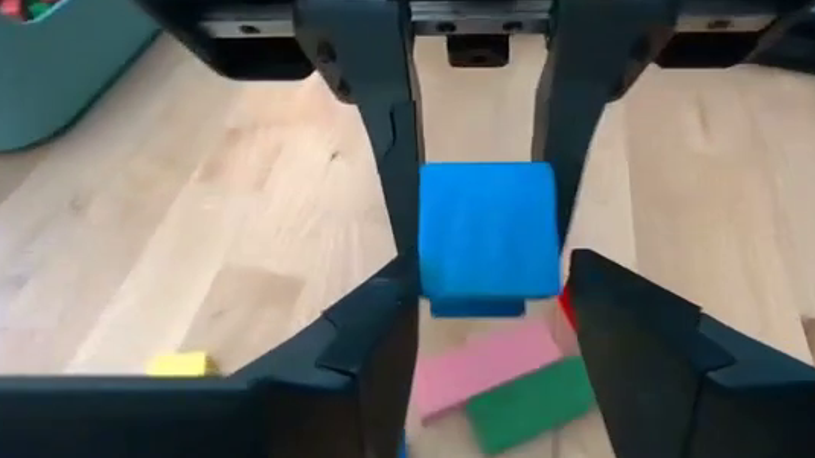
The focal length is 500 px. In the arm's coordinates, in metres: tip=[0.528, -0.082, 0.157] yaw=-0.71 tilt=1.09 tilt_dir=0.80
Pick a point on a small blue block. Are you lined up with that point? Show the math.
Small blue block: pixel (488, 215)
Where the gripper would land if lowered straight down: (491, 283)
Offset right in the image ≈ -0.002 m
Offset up in the image ≈ 0.009 m
Image right, in the arm's axes = (cos(yaw), sin(yaw)) = (cos(-0.71), sin(-0.71)) = (0.758, -0.652)
Image up, in the arm's axes = (-sin(yaw), cos(yaw)) = (0.652, 0.758)
Move = offset right · image right + offset up · image up = -0.002 · (0.758, -0.652) + 0.009 · (0.652, 0.758) = (0.004, 0.008) m
Target = tip + move = (0.528, -0.082) + (0.004, 0.008) = (0.532, -0.074) m
Distance to move = √(0.004² + 0.008²) = 0.009 m
Lined up (within 0.02 m)? 0.009 < 0.02, so yes
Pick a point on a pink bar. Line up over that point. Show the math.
Pink bar: pixel (500, 356)
Where the gripper would land if lowered straight down: (491, 283)
Offset right in the image ≈ 0.030 m
Offset up in the image ≈ 0.045 m (measured in the arm's xy plane; from this camera angle, the point appears below the landing spot)
Image right, in the arm's axes = (cos(yaw), sin(yaw)) = (cos(-0.71), sin(-0.71)) = (0.758, -0.652)
Image up, in the arm's axes = (-sin(yaw), cos(yaw)) = (0.652, 0.758)
Move = offset right · image right + offset up · image up = 0.030 · (0.758, -0.652) + 0.045 · (0.652, 0.758) = (0.052, 0.015) m
Target = tip + move = (0.528, -0.082) + (0.052, 0.015) = (0.580, -0.067) m
Distance to move = √(0.052² + 0.015²) = 0.054 m
Lined up before the move (within 0.02 m)? 0.054 ≥ 0.02, so no
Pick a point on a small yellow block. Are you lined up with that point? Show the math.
Small yellow block: pixel (189, 364)
Where the gripper would land if lowered straight down: (491, 283)
Offset right in the image ≈ -0.115 m
Offset up in the image ≈ 0.036 m (measured in the arm's xy plane; from this camera angle, the point appears below the landing spot)
Image right, in the arm's axes = (cos(yaw), sin(yaw)) = (cos(-0.71), sin(-0.71)) = (0.758, -0.652)
Image up, in the arm's axes = (-sin(yaw), cos(yaw)) = (0.652, 0.758)
Move = offset right · image right + offset up · image up = -0.115 · (0.758, -0.652) + 0.036 · (0.652, 0.758) = (-0.064, 0.102) m
Target = tip + move = (0.528, -0.082) + (-0.064, 0.102) = (0.464, 0.020) m
Distance to move = √((-0.064)² + 0.102²) = 0.120 m
Lined up (within 0.02 m)? 0.120 ≥ 0.02, so no
